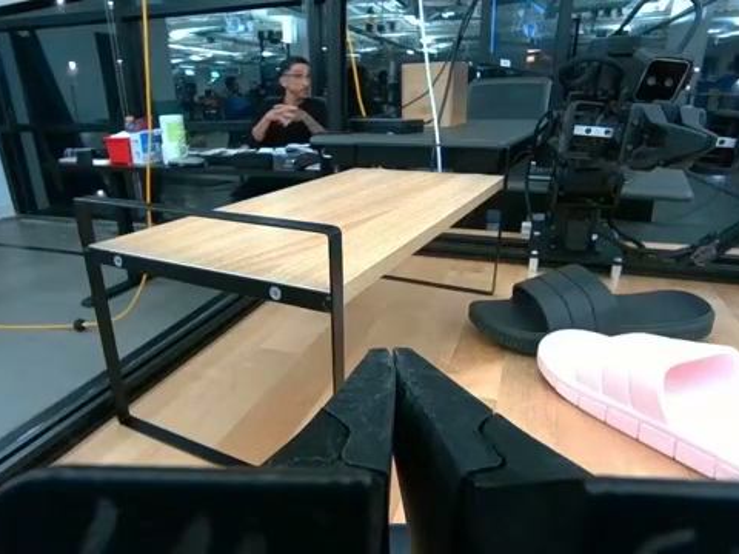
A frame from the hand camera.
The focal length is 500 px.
Operator: Give me the range from the camera to the black slide at pixel (x=590, y=308).
[a] 476 mm
[b] 222 mm
Robot: a
Operator: Between pixel (x=679, y=77) and pixel (x=514, y=96), how much farther out is the latter?
[a] 1436 mm
[b] 846 mm
Robot: b
Operator: For this image, determine the depth of the pink slide at pixel (x=685, y=391).
[a] 75 mm
[b] 164 mm
[c] 361 mm
[d] 793 mm
Robot: c
Operator: Is pixel (x=56, y=313) or is pixel (x=325, y=323) the farther one from the camera?
[a] pixel (x=325, y=323)
[b] pixel (x=56, y=313)
Robot: b
Operator: Quick one: depth of pixel (x=690, y=413)?
[a] 736 mm
[b] 1531 mm
[c] 170 mm
[d] 354 mm
Robot: d
Operator: How much distance lies between the black slide at pixel (x=590, y=308) and pixel (x=176, y=410), point to point?
[a] 746 mm
[b] 380 mm
Robot: b
